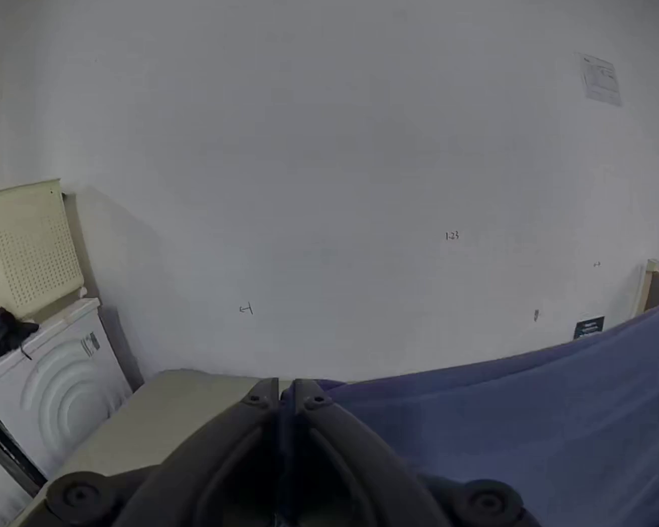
- range to the surface at <262, 148> (mm): 729
- measured depth of the surface at <65, 93> (mm): 674
- the surface at <506, 325> camera depth (mm): 831
